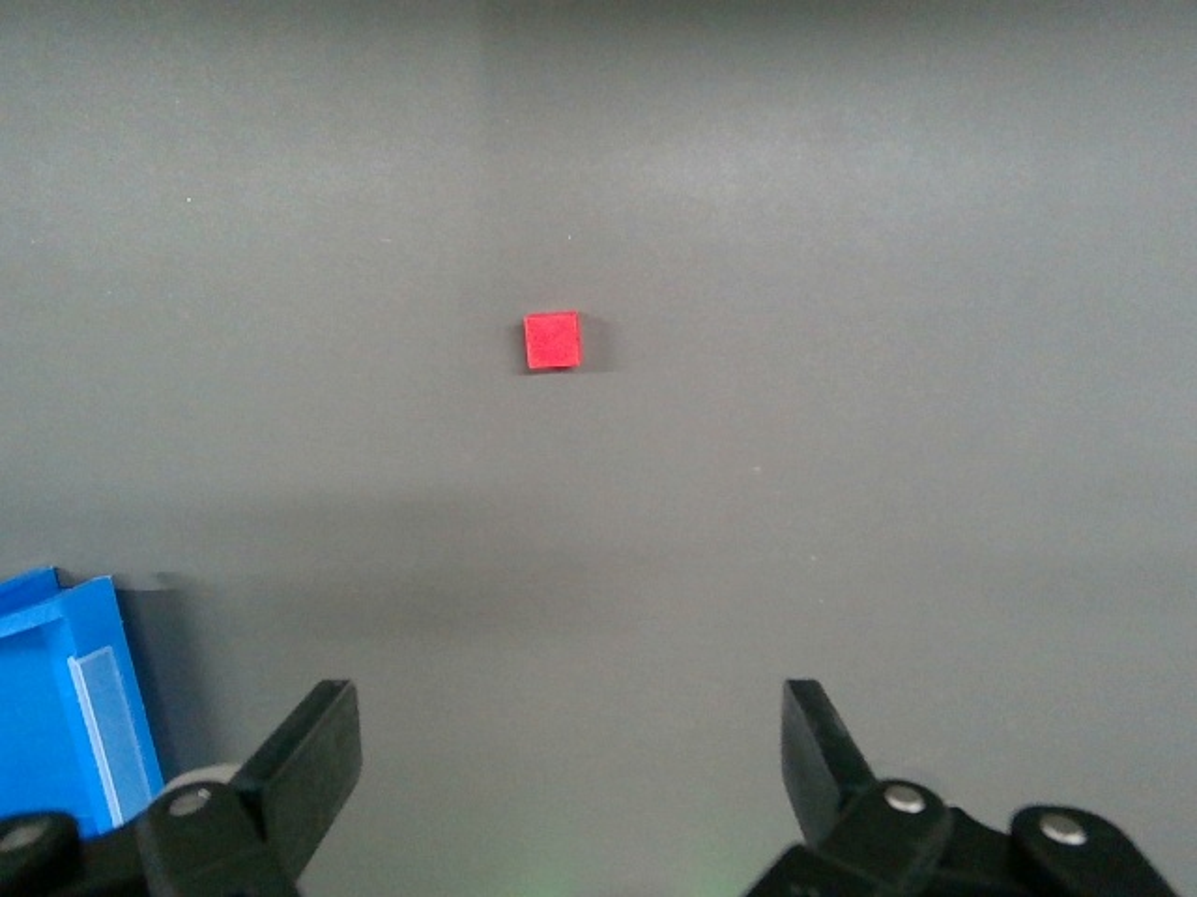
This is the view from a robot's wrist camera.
Query: I need the small bright red plastic cube @ (x=550, y=331) at the blue bin @ (x=77, y=746). Do I move it left or right in the picture?
Result: left
Query: Is the small bright red plastic cube @ (x=550, y=331) thinner than 3 in in width?
Result: Yes.
Query: Which direction in the image, down or up, should the small bright red plastic cube @ (x=550, y=331) be moved toward the blue bin @ (x=77, y=746)?
Result: down
